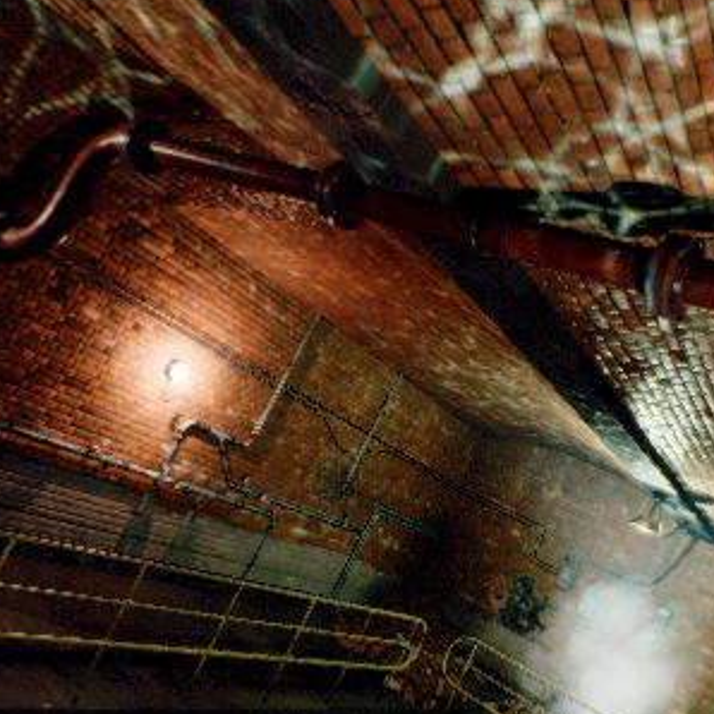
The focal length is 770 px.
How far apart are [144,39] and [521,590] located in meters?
10.9

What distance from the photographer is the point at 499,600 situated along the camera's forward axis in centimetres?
1341

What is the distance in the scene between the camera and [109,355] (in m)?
8.64

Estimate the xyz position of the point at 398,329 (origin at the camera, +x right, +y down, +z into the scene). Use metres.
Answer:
(0.61, -0.32, 10.18)

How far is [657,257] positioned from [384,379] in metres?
9.05

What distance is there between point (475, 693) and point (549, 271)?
10.0 metres

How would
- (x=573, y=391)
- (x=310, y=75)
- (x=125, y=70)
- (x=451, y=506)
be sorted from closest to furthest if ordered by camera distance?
1. (x=310, y=75)
2. (x=125, y=70)
3. (x=573, y=391)
4. (x=451, y=506)

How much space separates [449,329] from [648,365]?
3.56 metres

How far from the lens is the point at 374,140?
12.5ft

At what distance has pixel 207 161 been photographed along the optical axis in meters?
5.34

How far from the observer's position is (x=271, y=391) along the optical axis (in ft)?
34.4

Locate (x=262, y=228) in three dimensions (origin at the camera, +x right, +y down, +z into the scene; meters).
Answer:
(-0.93, -1.31, 8.49)

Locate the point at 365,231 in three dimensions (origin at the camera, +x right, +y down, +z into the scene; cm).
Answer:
(12, -108, 701)

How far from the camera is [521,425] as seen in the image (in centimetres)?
1296

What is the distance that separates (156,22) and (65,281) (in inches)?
142

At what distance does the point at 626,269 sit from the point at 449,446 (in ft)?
36.1

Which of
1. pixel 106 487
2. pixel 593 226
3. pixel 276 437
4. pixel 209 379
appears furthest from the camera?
pixel 276 437

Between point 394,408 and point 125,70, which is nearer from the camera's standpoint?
point 125,70

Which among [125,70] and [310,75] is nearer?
[310,75]

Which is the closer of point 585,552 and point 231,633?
point 231,633

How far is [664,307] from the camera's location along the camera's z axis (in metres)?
3.21

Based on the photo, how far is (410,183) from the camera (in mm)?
4073

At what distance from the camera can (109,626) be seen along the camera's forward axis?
842 cm
